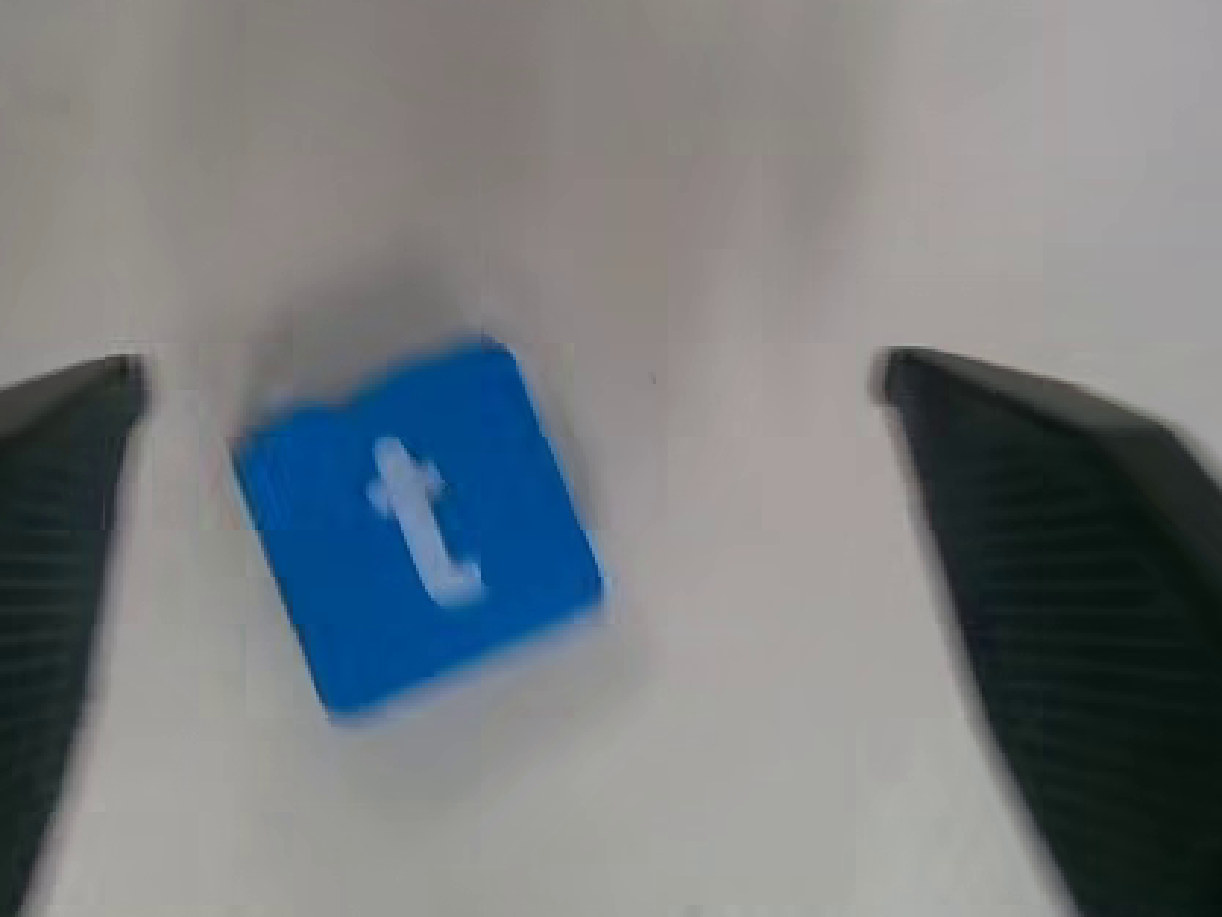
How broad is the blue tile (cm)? 3.0 centimeters.
